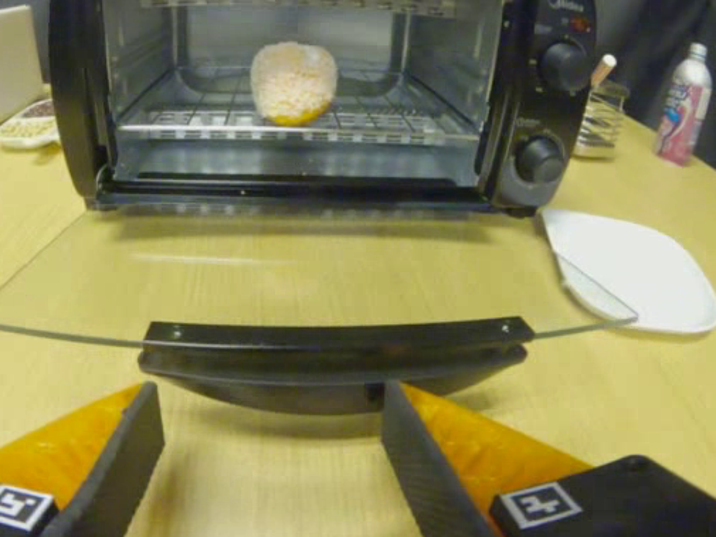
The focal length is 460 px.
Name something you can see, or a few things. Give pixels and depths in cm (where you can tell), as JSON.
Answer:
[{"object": "bottle", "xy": [684, 104]}, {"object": "white plate", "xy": [634, 268], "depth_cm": 29.9}, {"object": "wire holder", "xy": [600, 115]}, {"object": "small dish", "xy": [29, 126], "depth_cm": 38.1}, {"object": "black toaster oven", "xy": [332, 80], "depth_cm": 27.1}]

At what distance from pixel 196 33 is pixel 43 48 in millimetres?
443

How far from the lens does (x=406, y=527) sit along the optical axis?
0.146m

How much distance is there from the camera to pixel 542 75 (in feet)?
0.834

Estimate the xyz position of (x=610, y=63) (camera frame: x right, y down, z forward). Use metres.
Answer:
(0.269, -0.223, 0.379)

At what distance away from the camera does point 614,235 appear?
0.331 m

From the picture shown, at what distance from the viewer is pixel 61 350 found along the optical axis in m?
0.188

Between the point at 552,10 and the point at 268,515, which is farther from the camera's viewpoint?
the point at 552,10

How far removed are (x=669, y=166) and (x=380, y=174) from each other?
19.51 inches

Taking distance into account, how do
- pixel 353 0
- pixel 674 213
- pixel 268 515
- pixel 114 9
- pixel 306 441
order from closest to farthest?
pixel 268 515, pixel 306 441, pixel 114 9, pixel 353 0, pixel 674 213

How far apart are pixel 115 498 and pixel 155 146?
0.871 ft

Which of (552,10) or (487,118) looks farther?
(487,118)

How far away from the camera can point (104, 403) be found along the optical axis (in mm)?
121

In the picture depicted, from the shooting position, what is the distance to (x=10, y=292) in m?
0.210

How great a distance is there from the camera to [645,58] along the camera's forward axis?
720mm

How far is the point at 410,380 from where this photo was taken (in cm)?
16.1

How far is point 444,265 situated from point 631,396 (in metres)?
0.151

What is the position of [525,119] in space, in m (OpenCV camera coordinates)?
(0.114, -0.107, 0.278)
